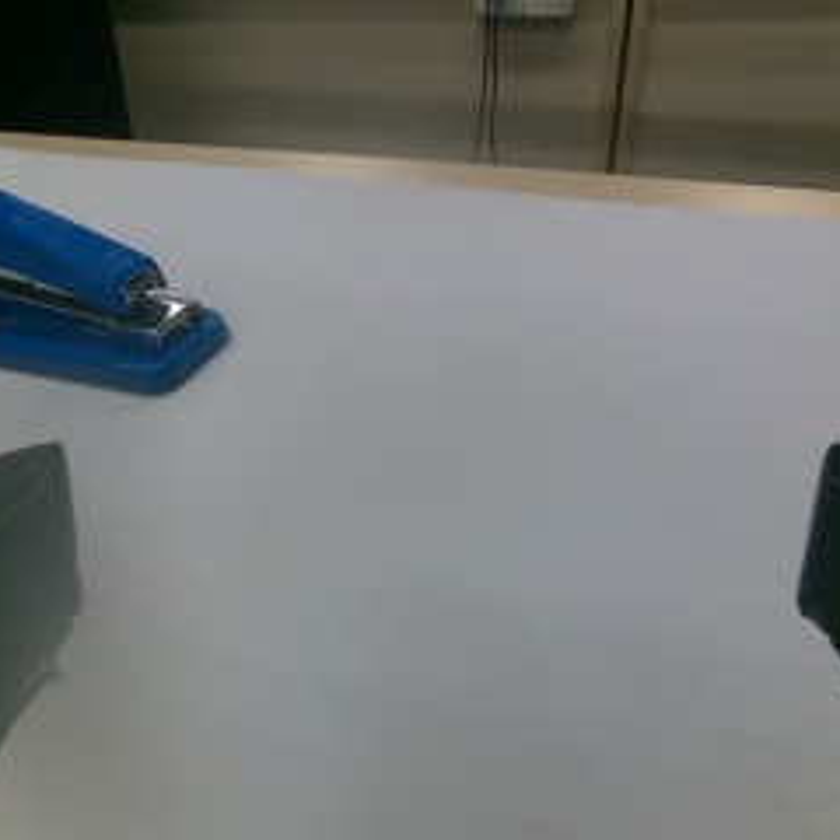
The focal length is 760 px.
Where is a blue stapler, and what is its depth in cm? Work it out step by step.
Pixel: (50, 306)
Edge pixels: (42, 371), (72, 220)
Size in pixels = sqrt((72 - 42)^2 + (371 - 220)^2) = 154 px
Actual size ≈ 5.8 cm
Depth = focal length * actual size / size in pixels = 760 * 5.8 / 154 = 28.6 cm
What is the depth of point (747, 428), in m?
0.232
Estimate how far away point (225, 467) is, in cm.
23.6
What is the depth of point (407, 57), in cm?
143.4
